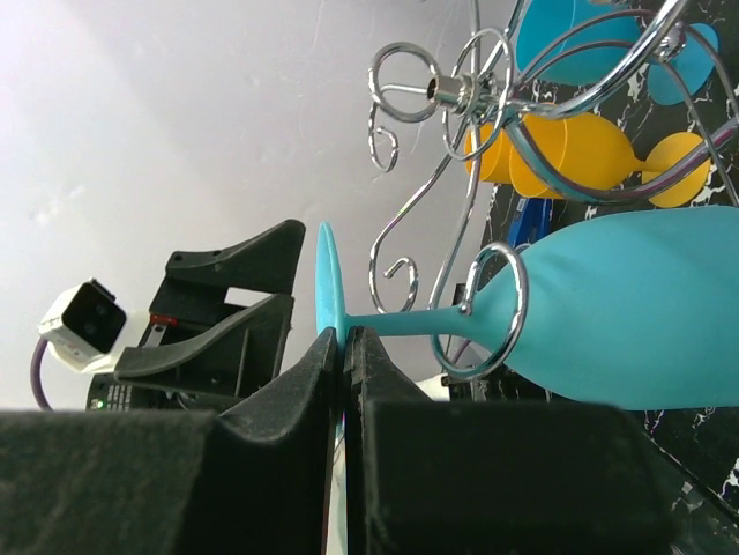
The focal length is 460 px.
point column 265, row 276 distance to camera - 352 mm
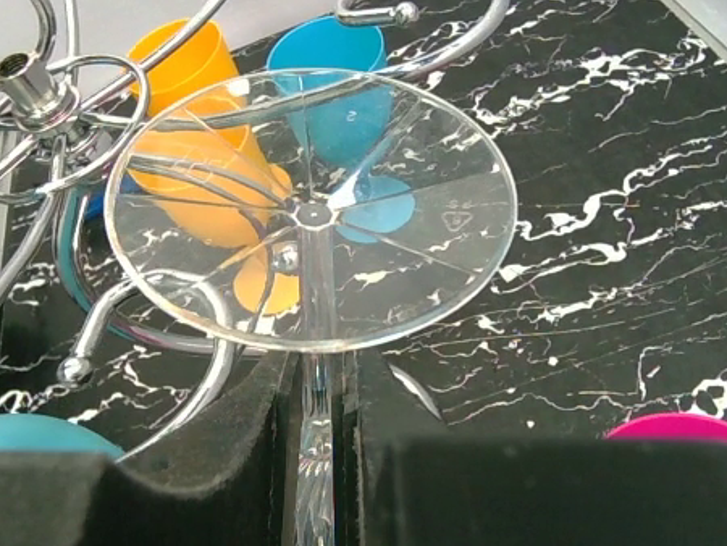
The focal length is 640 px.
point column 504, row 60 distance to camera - 623 mm
